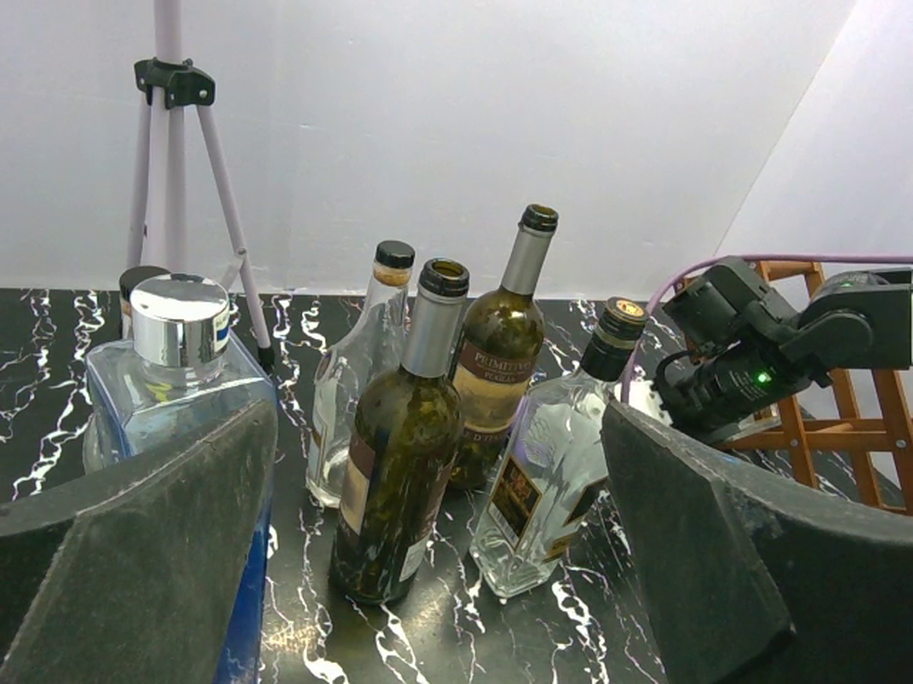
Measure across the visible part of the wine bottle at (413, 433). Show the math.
Real size ≈ 6.9 cm
Endpoints: (355, 418), (456, 444)
Size in pixels = sqrt((456 - 355)^2 + (444 - 418)^2) = 104 px
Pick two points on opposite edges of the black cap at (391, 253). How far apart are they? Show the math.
Real size ≈ 2.8 cm
Endpoints: (375, 251), (413, 257)
Size in pixels = sqrt((413 - 375)^2 + (257 - 251)^2) = 38 px
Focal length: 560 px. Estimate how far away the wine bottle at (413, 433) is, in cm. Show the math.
Depth = focal length * real size / size in pixels = 560 * 6.9 / 104 = 37.2 cm
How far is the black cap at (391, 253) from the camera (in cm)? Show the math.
Depth = focal length * real size / size in pixels = 560 * 2.8 / 38 = 41.3 cm
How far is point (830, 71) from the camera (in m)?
0.86
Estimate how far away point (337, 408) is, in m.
0.45
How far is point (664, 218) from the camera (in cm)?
97.6
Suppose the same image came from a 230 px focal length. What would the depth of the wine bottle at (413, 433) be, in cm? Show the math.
Depth = focal length * real size / size in pixels = 230 * 6.9 / 104 = 15.3 cm
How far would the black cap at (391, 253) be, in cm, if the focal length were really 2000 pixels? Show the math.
Depth = focal length * real size / size in pixels = 2000 * 2.8 / 38 = 147.4 cm
